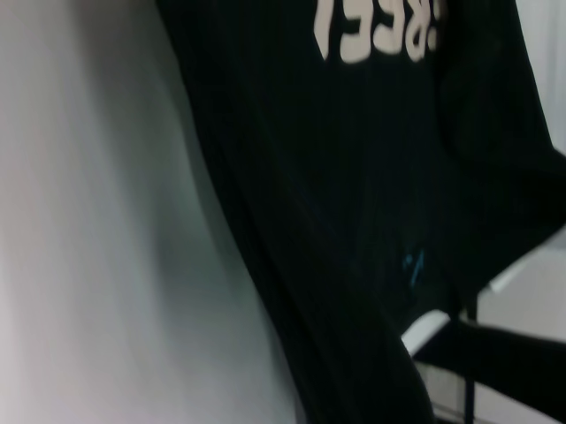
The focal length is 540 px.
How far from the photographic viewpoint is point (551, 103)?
729 millimetres

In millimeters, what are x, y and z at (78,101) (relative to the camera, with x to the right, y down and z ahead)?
(-80, -46, 220)

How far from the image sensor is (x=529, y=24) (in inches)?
23.87

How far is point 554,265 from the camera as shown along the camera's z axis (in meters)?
1.473

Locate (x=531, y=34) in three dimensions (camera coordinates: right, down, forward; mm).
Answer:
(288, -206, 616)

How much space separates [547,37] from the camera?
68.5cm

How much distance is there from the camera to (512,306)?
1530mm

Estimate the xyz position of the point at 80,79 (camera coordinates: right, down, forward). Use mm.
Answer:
(-80, -55, 220)

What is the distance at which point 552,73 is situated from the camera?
28.32 inches

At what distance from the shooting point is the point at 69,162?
21.9cm

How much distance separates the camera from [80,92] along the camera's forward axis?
0.724 feet

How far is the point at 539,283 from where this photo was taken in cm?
148.6
